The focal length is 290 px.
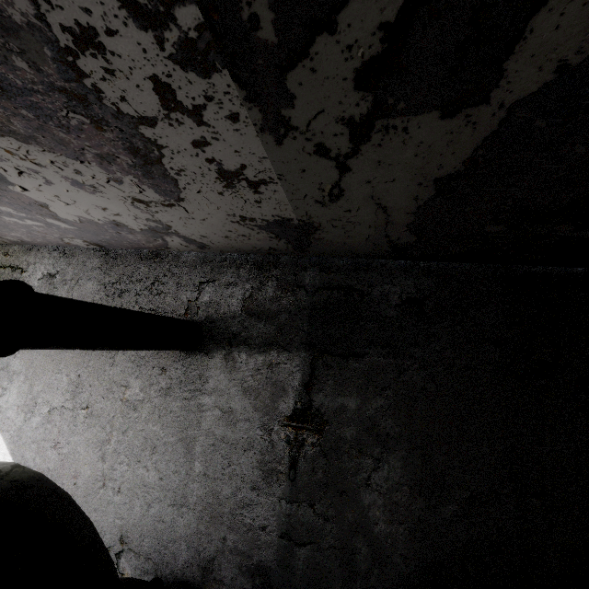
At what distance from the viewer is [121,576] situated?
206 inches

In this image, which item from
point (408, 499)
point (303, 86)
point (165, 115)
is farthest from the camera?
point (408, 499)

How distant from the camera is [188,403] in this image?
5586 mm

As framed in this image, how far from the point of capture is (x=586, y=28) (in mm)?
1462

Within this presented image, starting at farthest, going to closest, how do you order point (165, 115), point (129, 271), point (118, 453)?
1. point (129, 271)
2. point (118, 453)
3. point (165, 115)

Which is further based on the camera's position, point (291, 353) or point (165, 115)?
point (291, 353)

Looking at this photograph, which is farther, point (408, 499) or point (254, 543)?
point (254, 543)

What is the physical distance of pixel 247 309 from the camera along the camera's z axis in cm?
570

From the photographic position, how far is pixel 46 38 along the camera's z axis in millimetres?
1827

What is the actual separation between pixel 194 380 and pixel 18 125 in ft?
14.4

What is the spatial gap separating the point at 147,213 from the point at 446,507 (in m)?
6.30

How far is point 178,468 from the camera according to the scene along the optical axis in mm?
5391

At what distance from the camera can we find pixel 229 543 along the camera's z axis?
4965 millimetres

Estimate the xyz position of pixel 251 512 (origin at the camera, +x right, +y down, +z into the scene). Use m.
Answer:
(-0.72, 3.68, 4.98)

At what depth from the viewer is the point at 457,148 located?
2373 millimetres

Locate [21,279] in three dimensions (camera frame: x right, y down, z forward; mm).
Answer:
(-6537, -364, 7055)

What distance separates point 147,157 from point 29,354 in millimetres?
6321

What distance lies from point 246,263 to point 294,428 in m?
3.19

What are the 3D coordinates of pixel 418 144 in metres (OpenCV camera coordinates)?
(1.00, -1.21, 2.38)

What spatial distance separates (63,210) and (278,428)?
5.03 meters

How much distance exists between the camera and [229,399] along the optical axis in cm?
543

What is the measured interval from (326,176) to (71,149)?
2599 mm

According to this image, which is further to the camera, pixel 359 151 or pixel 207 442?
pixel 207 442
